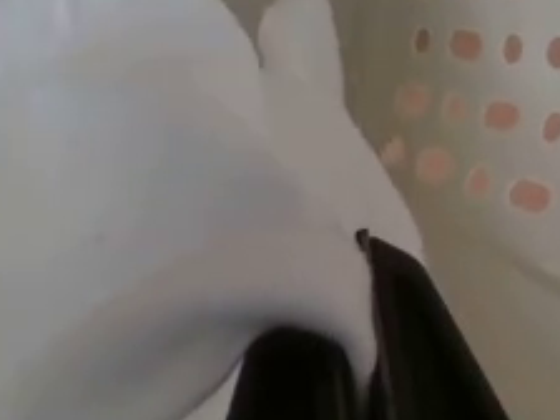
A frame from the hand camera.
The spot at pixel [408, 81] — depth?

around 44.4cm

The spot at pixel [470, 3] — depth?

around 41.8cm

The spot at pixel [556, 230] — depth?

around 35.6cm

